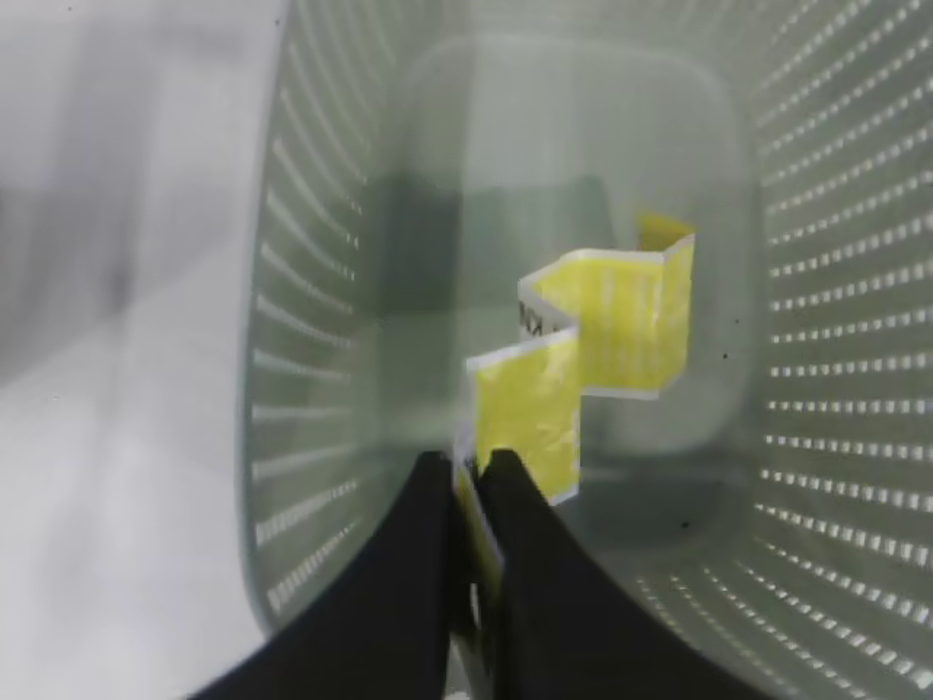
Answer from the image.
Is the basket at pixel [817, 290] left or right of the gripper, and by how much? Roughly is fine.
Roughly 12 centimetres to the right.

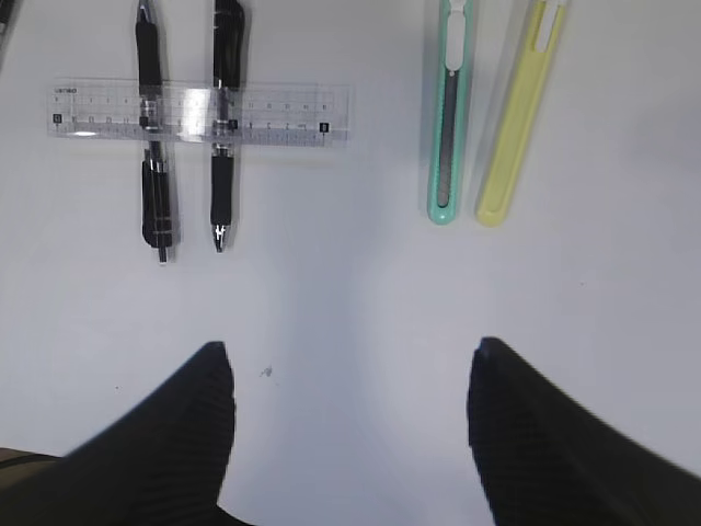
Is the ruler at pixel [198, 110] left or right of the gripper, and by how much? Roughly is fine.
Roughly 8 centimetres to the left.

